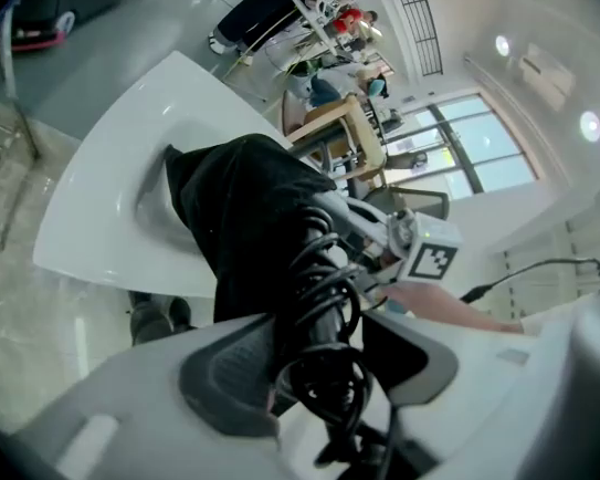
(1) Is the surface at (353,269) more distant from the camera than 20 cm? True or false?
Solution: False.
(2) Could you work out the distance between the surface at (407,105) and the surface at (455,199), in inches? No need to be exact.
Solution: ~135 in.
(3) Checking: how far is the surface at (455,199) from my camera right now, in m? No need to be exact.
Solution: ~2.65 m.
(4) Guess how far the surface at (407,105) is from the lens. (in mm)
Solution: ~3619 mm.
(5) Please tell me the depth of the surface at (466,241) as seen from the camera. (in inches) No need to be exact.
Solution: ~94 in.
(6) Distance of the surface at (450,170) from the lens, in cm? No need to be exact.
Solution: ~306 cm.
